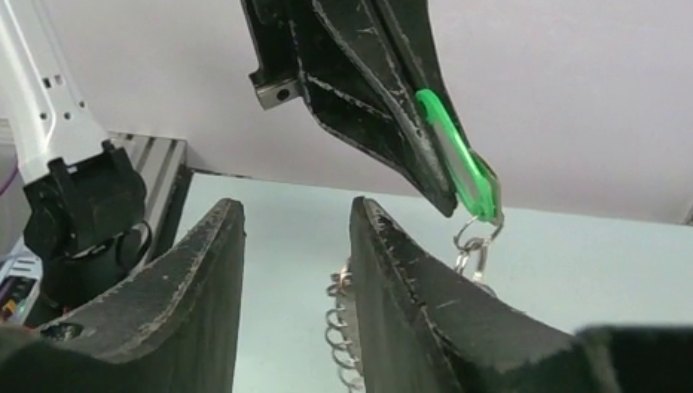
Depth check: which is nearer the camera, the spot at pixel column 662, row 299 or the spot at pixel column 308, row 128?
A: the spot at pixel column 308, row 128 B: the spot at pixel column 662, row 299
B: the spot at pixel column 662, row 299
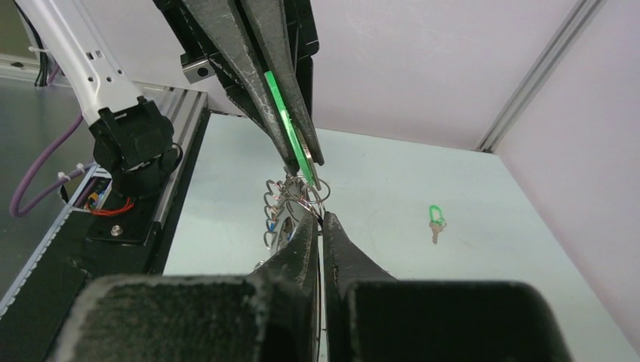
Depth check: which is nearer the camera, the spot at pixel column 438, row 163 or the spot at pixel column 606, row 164?
A: the spot at pixel column 606, row 164 B: the spot at pixel column 438, row 163
A: the spot at pixel column 606, row 164
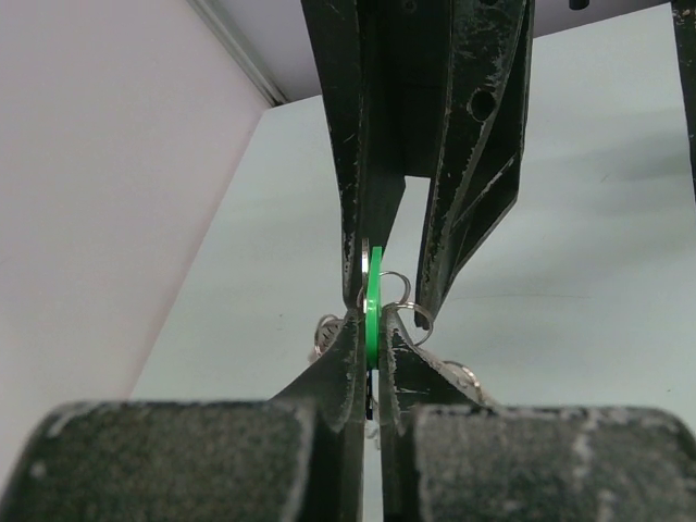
Depth check: which is nearer the camera, the spot at pixel column 154, row 82 or the spot at pixel column 529, row 198?
A: the spot at pixel column 529, row 198 B: the spot at pixel column 154, row 82
A: the spot at pixel column 529, row 198
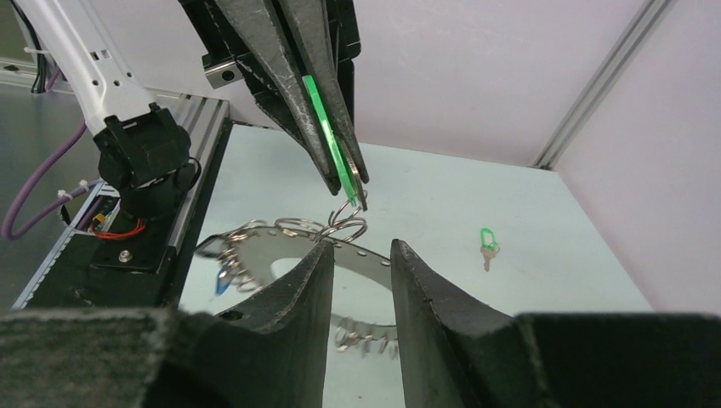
Depth check: which is nearer the camera, the spot at pixel column 119, row 82 or the spot at pixel column 439, row 148?
A: the spot at pixel column 439, row 148 B: the spot at pixel column 119, row 82
B: the spot at pixel column 119, row 82
